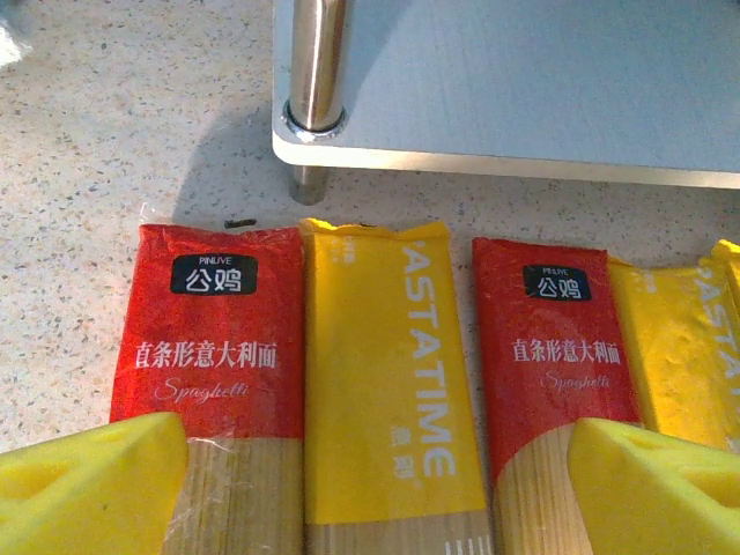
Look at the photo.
**Question:** Estimate the left/right move needed to align the gripper with the red pack seen at column 212, row 347.
**Answer:** About 7.4 cm left.

**Question:** Out of the yellow pack seen at column 391, row 450 and the red-ended bag seen at column 556, row 370, which is closer to the end effector?
**Answer:** My pick is the yellow pack.

**Question:** Along the gripper's forward direction, how far do the fingertips have left to the red pack seen at column 212, row 347?
**Answer:** Estimated 9.6 cm.

